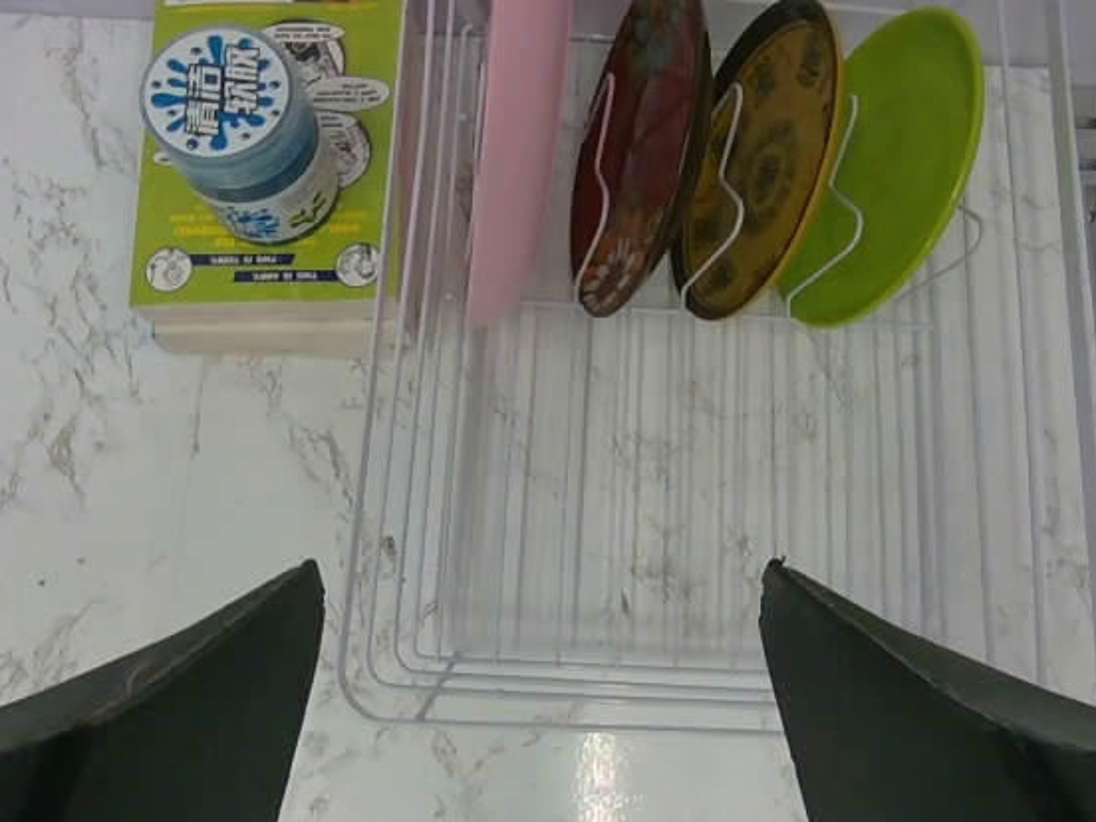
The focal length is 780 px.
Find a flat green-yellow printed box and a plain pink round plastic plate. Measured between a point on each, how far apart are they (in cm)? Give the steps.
Flat green-yellow printed box: pixel (187, 225), depth ≈ 37.5 cm
Plain pink round plastic plate: pixel (523, 159), depth ≈ 28.7 cm
Difference across the image ≈ 16.6 cm
Depth difference = 37.5 − 28.7 = 8.8 cm
Total distance = √(difference across the image² + depth difference²) = √(16.6² + 8.8²) = 18.8 cm
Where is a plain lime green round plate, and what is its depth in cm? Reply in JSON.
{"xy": [894, 159], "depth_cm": 36.5}
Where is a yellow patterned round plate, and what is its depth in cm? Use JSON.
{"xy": [767, 149], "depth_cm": 38.8}
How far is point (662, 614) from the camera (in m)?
0.417
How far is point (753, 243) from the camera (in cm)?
38.7
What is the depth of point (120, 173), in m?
0.454
